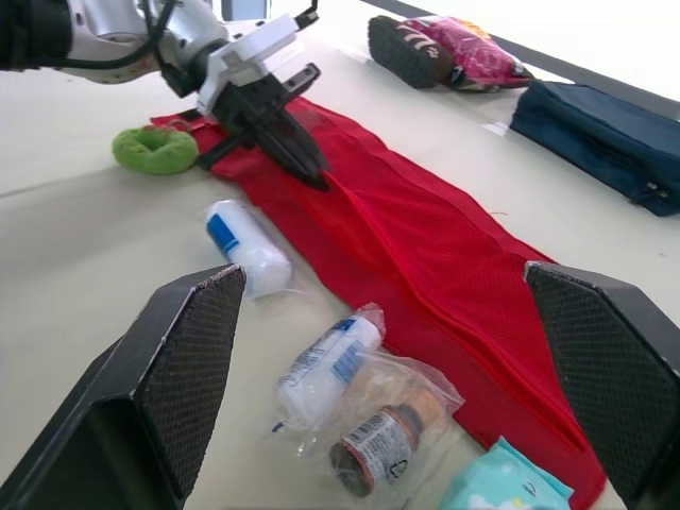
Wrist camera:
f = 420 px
(1) Check: the spot at <432, 387> nearer than 10 cm to camera? Yes or no?
Solution: No.
(2) depth check: the spot at <608, 307> vs the spot at <473, 143>, which is farther
Solution: The spot at <473, 143>.
(3) Is it the spot at <203, 57> or the spot at <591, 406> that's closer to the camera?
Solution: The spot at <591, 406>.
(4) How much extra depth does the spot at <434, 51> have over the spot at <326, 220> in centimeters?
Solution: 25.1 cm.
